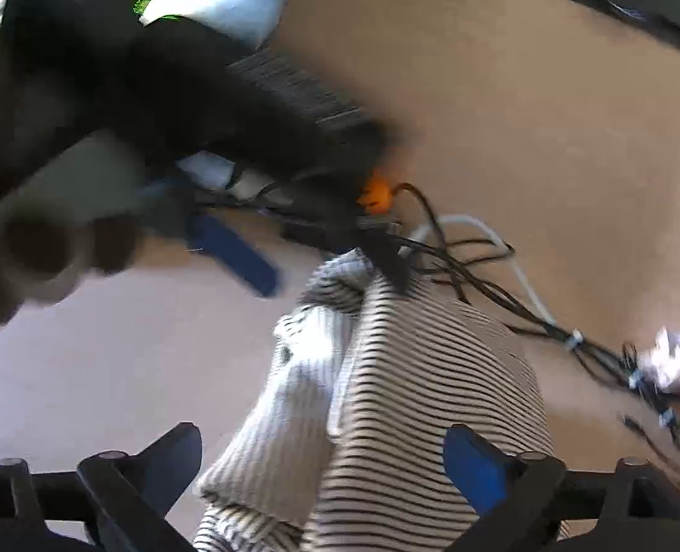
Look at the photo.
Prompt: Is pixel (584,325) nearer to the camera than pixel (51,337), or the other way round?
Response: pixel (51,337)

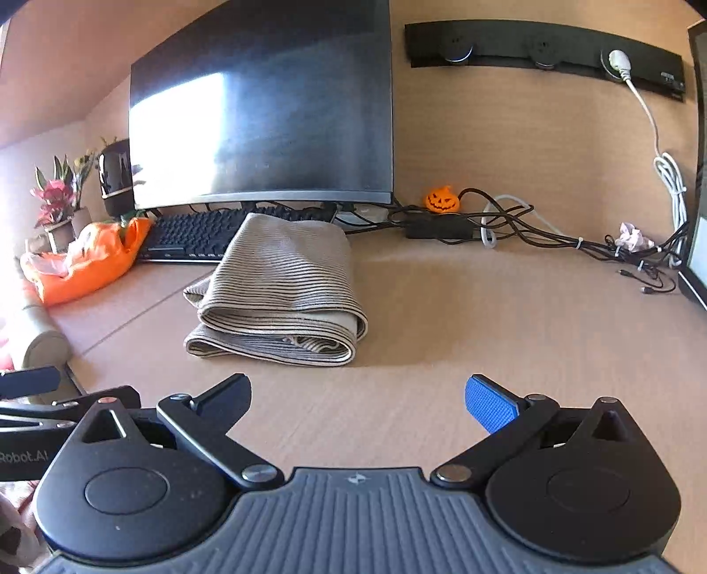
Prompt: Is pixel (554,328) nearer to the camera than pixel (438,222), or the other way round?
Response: pixel (554,328)

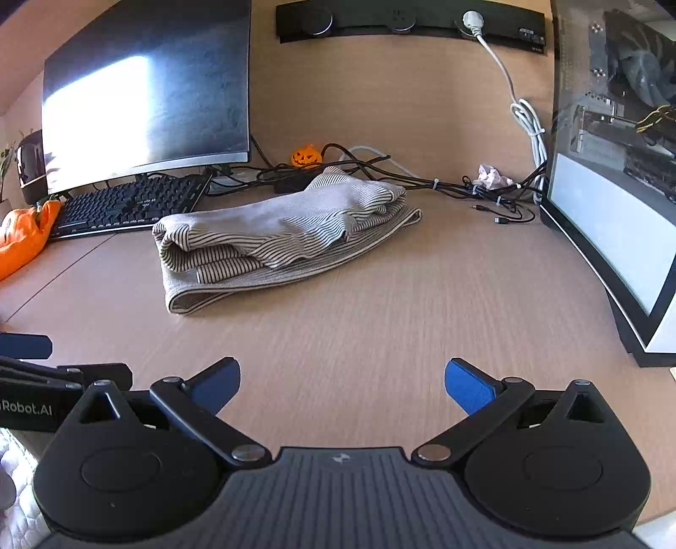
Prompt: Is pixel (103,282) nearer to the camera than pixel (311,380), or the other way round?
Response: pixel (311,380)

